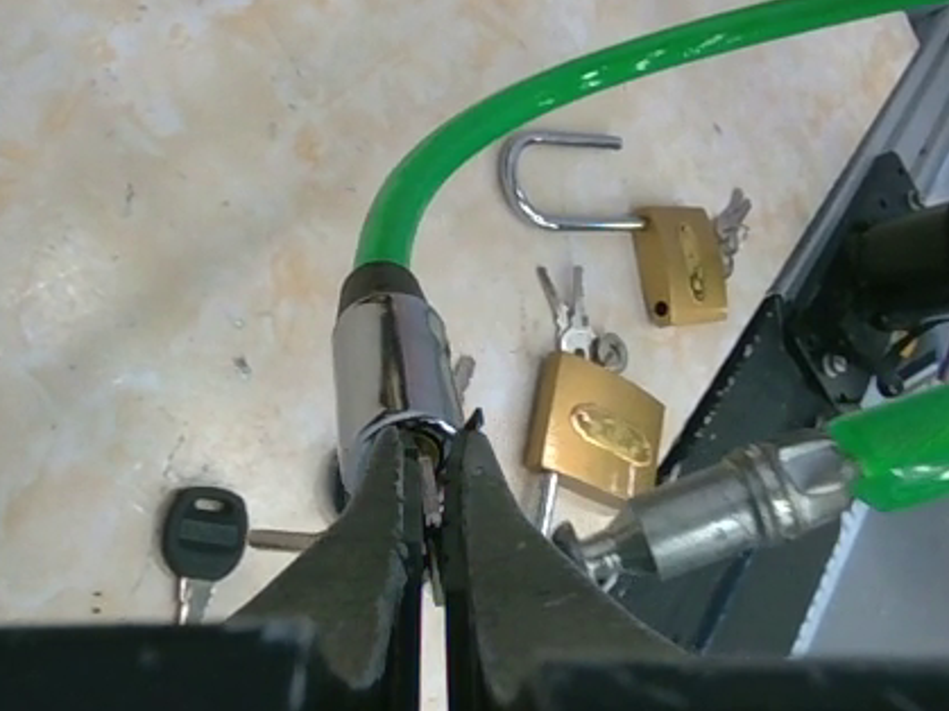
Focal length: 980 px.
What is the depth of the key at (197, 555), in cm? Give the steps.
Actual span: about 2.5 cm
Endpoints: (158, 550), (239, 561)
Apparent span = sqrt((239 - 158)^2 + (561 - 550)^2) = 82 px
Distance = focal length * actual span / apparent span = 980 * 2.5 / 82 = 29.9 cm
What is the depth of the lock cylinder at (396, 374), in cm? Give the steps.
Actual span: about 2.0 cm
Endpoints: (333, 378), (451, 371)
Apparent span = sqrt((451 - 333)^2 + (378 - 371)^2) = 118 px
Distance = focal length * actual span / apparent span = 980 * 2.0 / 118 = 16.6 cm
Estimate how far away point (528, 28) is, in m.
0.440
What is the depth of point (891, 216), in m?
0.611
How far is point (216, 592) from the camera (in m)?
0.300
